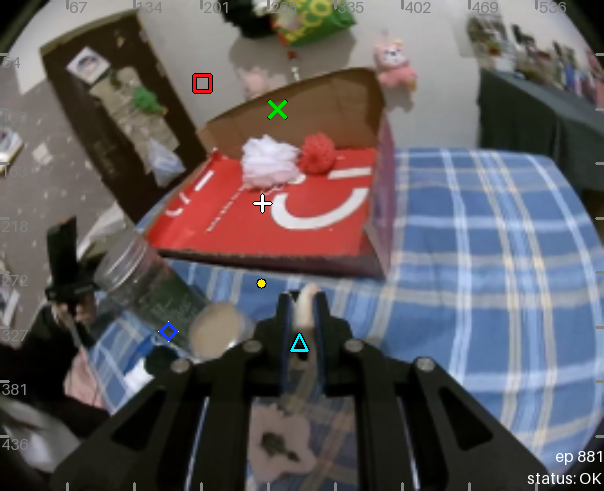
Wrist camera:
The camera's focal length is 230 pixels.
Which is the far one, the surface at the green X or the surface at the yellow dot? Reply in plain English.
That's the surface at the green X.
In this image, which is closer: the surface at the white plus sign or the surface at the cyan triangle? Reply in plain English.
Looks like the surface at the cyan triangle.
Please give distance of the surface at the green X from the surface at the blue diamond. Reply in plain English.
Just about 37.3 centimeters.
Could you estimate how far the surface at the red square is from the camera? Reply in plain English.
Estimated at 119.8 centimeters.
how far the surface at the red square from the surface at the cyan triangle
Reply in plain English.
approx 168.5 centimeters
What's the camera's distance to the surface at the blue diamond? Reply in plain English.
16.8 centimeters.
